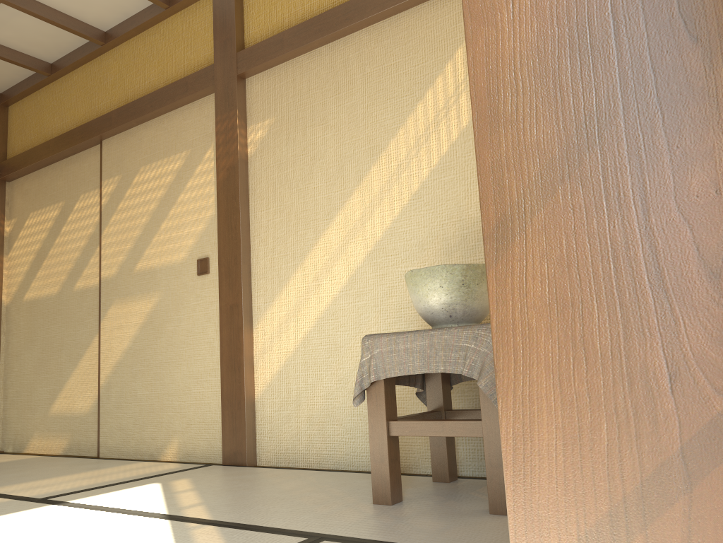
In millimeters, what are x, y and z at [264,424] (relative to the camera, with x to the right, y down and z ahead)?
(-526, 828, 3390)

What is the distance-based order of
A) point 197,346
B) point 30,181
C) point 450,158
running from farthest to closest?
point 30,181 > point 197,346 > point 450,158

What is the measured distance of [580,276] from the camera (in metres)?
0.43

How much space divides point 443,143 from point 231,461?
2012 mm

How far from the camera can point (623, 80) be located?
1.38 feet

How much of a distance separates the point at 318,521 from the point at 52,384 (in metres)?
3.44

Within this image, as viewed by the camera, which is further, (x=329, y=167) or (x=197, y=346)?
(x=197, y=346)

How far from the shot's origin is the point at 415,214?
117 inches

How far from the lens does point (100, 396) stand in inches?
168

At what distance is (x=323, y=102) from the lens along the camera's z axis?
337cm

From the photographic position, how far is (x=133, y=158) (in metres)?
4.31

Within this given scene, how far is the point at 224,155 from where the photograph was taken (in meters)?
3.67

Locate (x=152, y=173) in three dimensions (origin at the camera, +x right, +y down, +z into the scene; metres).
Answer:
(-1.40, -0.65, 4.18)

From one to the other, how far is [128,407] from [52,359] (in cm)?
104

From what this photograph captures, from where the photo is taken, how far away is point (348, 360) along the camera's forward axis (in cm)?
311

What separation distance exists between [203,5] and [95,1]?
2.54 ft

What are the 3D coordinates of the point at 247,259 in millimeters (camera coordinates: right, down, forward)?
(-646, -66, 3546)

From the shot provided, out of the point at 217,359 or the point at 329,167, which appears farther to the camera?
the point at 217,359

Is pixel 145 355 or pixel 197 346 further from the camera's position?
pixel 145 355

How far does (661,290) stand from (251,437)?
3.21 metres

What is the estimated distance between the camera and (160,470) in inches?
132

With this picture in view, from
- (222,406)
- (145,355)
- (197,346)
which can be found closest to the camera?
(222,406)

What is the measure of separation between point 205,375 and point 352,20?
215 centimetres
